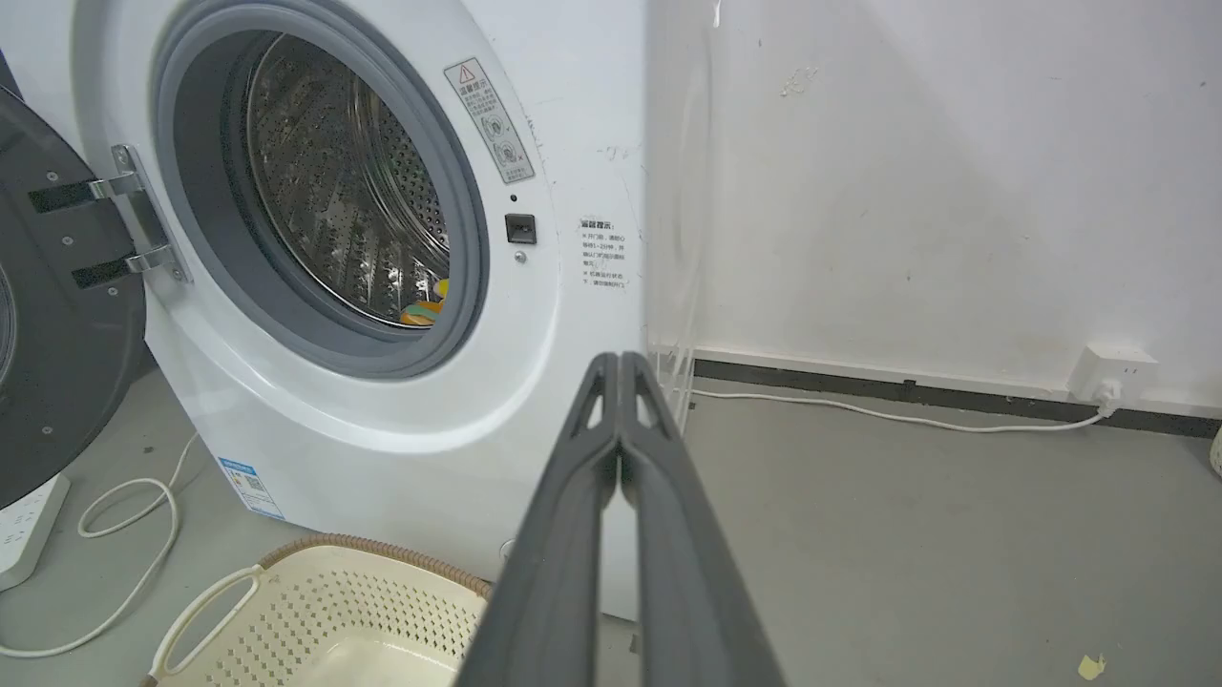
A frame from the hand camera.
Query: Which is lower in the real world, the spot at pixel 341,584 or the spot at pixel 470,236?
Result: The spot at pixel 341,584.
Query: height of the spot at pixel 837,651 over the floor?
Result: 0.0 cm.
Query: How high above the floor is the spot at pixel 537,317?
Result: 40.8 cm.
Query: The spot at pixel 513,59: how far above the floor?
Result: 58.6 cm.
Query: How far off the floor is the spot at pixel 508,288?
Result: 43.0 cm.
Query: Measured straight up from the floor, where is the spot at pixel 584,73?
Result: 57.7 cm.
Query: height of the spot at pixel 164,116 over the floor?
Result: 56.6 cm.
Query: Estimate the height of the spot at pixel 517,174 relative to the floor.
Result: 51.8 cm.
